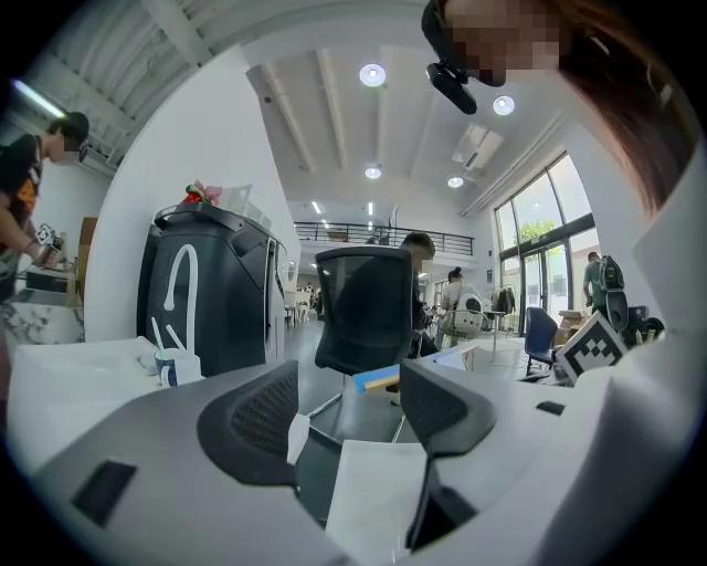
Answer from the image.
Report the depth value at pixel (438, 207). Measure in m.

6.26

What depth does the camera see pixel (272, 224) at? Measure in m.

2.87

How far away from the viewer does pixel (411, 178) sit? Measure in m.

6.23

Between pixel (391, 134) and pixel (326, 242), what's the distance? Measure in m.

4.62

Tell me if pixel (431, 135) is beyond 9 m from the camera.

No

